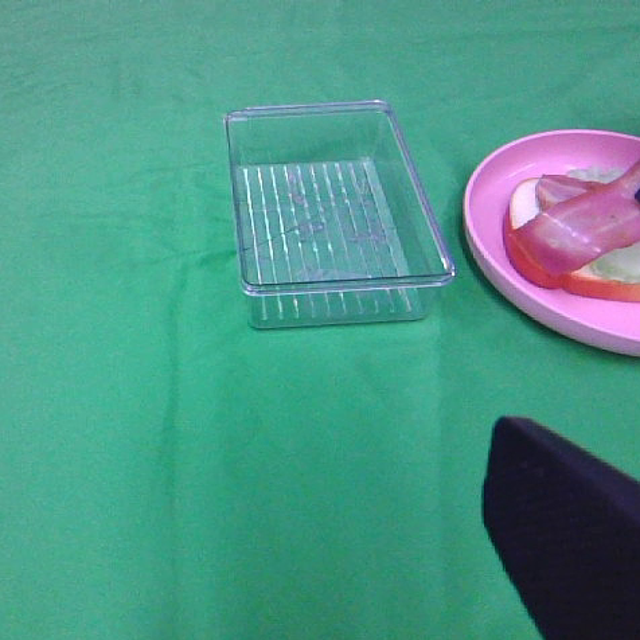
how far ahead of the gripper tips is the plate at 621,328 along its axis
Looks like 12 in.

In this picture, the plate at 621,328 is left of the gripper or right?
Right for the plate at 621,328.

